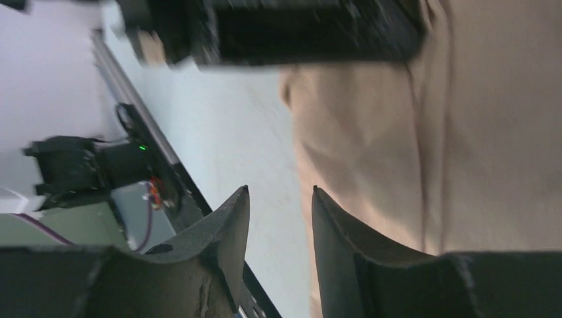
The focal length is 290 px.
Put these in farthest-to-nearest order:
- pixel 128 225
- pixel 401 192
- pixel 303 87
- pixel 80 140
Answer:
pixel 128 225
pixel 80 140
pixel 303 87
pixel 401 192

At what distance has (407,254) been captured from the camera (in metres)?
0.066

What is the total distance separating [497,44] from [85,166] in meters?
0.419

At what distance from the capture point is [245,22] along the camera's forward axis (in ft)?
0.336

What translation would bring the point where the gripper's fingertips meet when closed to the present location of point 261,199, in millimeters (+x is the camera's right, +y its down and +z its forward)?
(-18, 18, 100)

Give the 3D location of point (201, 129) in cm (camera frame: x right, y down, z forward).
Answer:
(-8.6, -3.1, 30.1)

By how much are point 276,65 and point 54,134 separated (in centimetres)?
75.4

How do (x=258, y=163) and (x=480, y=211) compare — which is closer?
(x=480, y=211)

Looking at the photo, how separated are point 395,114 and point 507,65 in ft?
0.154

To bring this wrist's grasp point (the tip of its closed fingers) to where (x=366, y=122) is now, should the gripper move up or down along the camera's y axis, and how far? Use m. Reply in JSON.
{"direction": "up", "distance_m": 0.036}

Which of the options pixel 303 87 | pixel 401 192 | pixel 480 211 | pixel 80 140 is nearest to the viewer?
pixel 480 211

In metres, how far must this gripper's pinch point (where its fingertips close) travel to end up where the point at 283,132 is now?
0.067

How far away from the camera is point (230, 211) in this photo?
0.105 m

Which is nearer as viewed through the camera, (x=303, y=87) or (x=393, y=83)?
(x=393, y=83)

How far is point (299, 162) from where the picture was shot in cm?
19.8

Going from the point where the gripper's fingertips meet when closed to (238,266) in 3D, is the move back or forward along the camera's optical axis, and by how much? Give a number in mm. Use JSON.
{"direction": "back", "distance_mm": 44}

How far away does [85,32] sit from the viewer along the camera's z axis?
1.776ft

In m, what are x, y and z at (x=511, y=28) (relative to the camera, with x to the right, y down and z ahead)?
(0.080, -0.046, 0.099)

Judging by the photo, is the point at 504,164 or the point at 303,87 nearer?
the point at 504,164

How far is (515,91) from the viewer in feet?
0.337

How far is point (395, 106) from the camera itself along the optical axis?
0.138 meters

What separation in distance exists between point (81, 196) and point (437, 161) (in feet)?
1.294

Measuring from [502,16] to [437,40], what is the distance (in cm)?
2.2

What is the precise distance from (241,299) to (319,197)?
26.2 cm

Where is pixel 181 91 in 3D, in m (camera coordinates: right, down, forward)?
(-0.113, -0.075, 0.316)

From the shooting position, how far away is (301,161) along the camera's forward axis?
19.7 centimetres

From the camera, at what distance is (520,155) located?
0.107m
